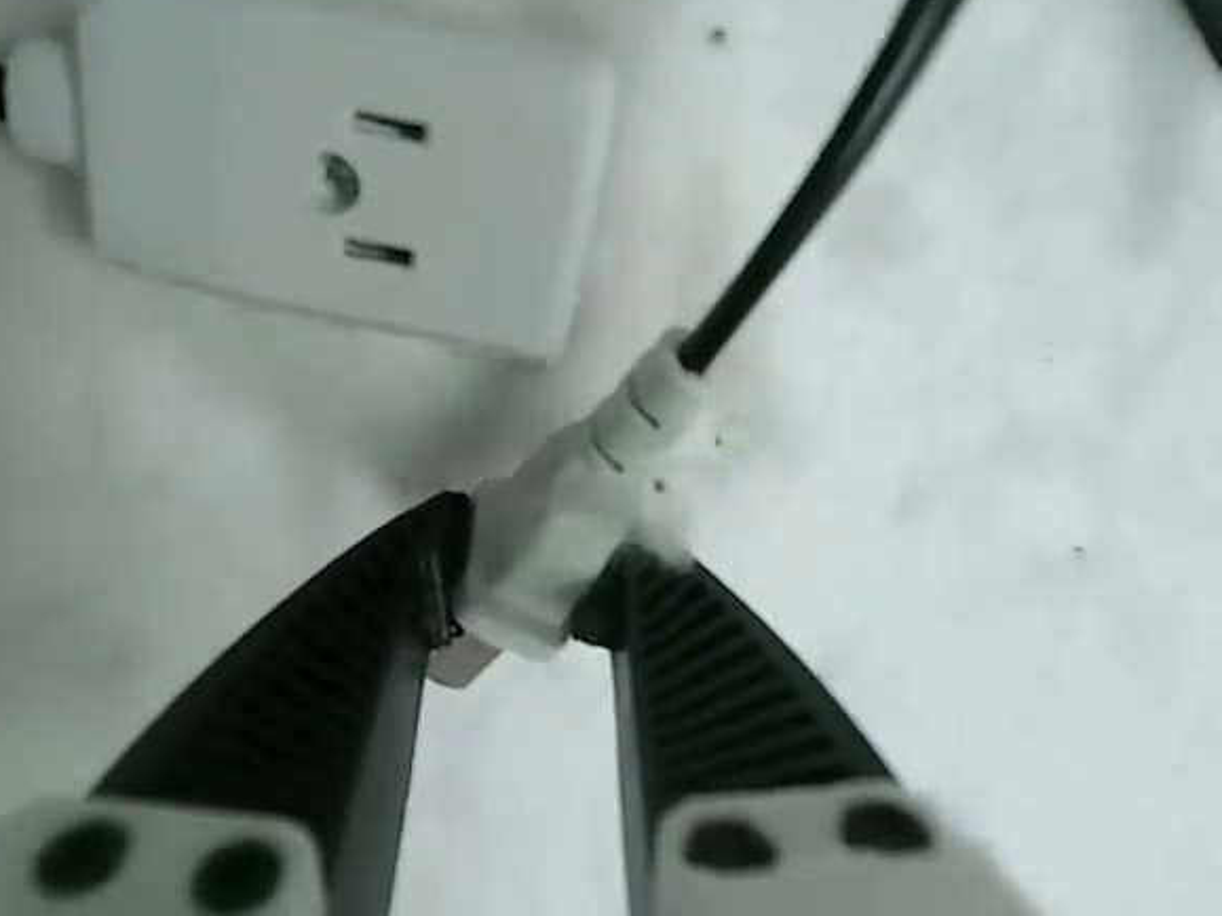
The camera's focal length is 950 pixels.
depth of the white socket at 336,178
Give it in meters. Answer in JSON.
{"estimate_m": 0.091}
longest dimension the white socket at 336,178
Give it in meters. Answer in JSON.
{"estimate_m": 0.056}
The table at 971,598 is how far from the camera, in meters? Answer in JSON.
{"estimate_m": 0.131}
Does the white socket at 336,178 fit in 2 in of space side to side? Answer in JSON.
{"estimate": true}
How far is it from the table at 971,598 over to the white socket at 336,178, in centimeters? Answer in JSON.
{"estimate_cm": 10.0}
